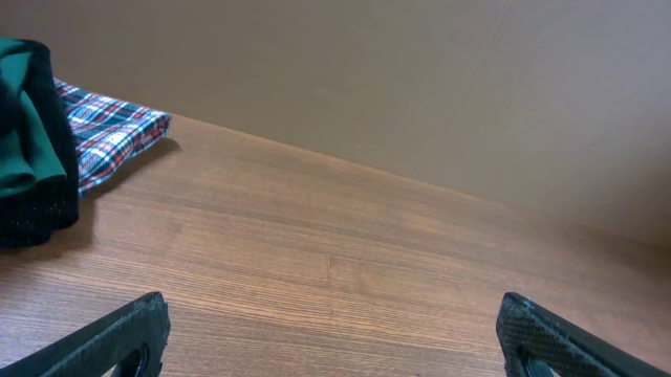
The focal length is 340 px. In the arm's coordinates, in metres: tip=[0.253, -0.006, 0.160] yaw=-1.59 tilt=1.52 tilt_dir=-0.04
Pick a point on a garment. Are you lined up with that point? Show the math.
Garment: pixel (38, 211)
Spot straight below the gripper: below the picture
Gap right in the picture ~ -0.196 m
Gap up in the picture ~ 0.152 m
Picture right, in the arm's axes = (cos(yaw), sin(yaw)) = (cos(-1.59), sin(-1.59)) = (-0.019, -1.000)
Picture up, in the arm's axes = (-sin(yaw), cos(yaw)) = (1.000, -0.019)
Move = gap right * picture right + gap up * picture up = -0.196 * (-0.019, -1.000) + 0.152 * (1.000, -0.019) = (0.156, 0.193) m
Target = tip + move = (0.253, -0.006) + (0.156, 0.193) = (0.409, 0.187) m
Length of the move = sqrt(0.156**2 + 0.193**2) = 0.248 m
Lined up (within 0.02 m)? 0.248 >= 0.02, so no
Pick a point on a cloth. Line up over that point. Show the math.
Cloth: pixel (117, 126)
Spot straight below the gripper: below the picture
Gap right in the picture ~ -0.230 m
Gap up in the picture ~ 0.326 m
Picture right, in the arm's axes = (cos(yaw), sin(yaw)) = (cos(-1.59), sin(-1.59)) = (-0.019, -1.000)
Picture up, in the arm's axes = (-sin(yaw), cos(yaw)) = (1.000, -0.019)
Move = gap right * picture right + gap up * picture up = -0.230 * (-0.019, -1.000) + 0.326 * (1.000, -0.019) = (0.330, 0.224) m
Target = tip + move = (0.253, -0.006) + (0.330, 0.224) = (0.583, 0.218) m
Length of the move = sqrt(0.330**2 + 0.224**2) = 0.399 m
Lined up to begin with (within 0.02 m)? 0.399 >= 0.02, so no
